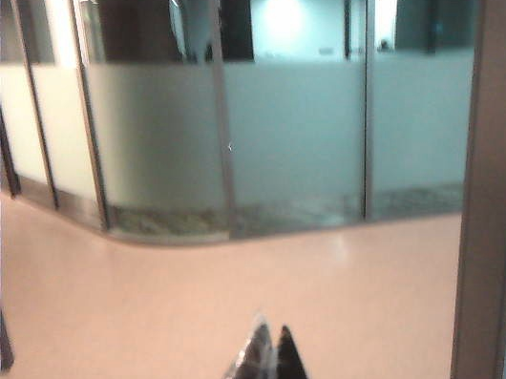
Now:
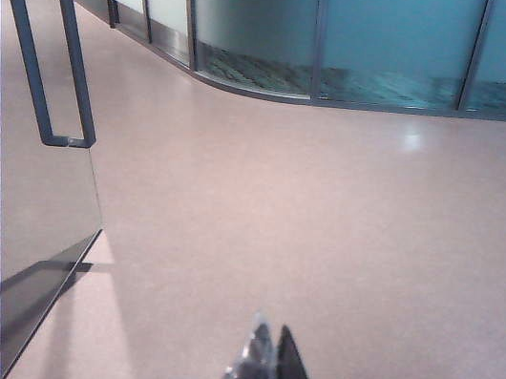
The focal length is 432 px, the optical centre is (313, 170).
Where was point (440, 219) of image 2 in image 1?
[369, 340]
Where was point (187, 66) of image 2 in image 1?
[99, 228]
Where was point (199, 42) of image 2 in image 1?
[109, 203]
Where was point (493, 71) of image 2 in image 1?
[386, 180]
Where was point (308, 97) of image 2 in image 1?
[227, 235]
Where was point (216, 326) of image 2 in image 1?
out of view
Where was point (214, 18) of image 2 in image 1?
[122, 179]
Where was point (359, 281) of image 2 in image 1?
out of view
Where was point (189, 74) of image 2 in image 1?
[102, 236]
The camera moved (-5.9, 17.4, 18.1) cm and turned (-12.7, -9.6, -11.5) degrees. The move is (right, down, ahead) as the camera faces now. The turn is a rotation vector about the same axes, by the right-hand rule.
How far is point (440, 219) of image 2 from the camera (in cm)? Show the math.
Match in image 1: (369, 340)
Lens distortion: small
With the camera's turn undone = (369, 340) rotated by (12.7, 9.6, 11.5) degrees = (414, 255)
Shift in y = 255 - 219 = 36 px
Pixels from centre = 255 - 170 = 85 px
Depth = (focal length * move down - pixels from centre * move ahead) / shift = (432 * 17.4 - 85 * 18.1) / 36 = (7516.8 - 1538.5) / 36 = 5978.3 / 36 = 166.1 cm
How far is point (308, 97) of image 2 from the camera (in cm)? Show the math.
Match in image 1: (227, 235)
Lens distortion: small
With the camera's turn undone = (227, 235) rotated by (12.7, 9.6, 11.5) degrees = (299, 128)
Shift in y = 128 - 97 = 31 px
Pixels from centre = 128 - 170 = -42 px
Depth = (focal length * move down - pixels from centre * move ahead) / shift = (432 * 17.4 - (-42) * 18.1) / 31 = (7516.8 - (-760.2)) / 31 = 8277 / 31 = 267.0 cm
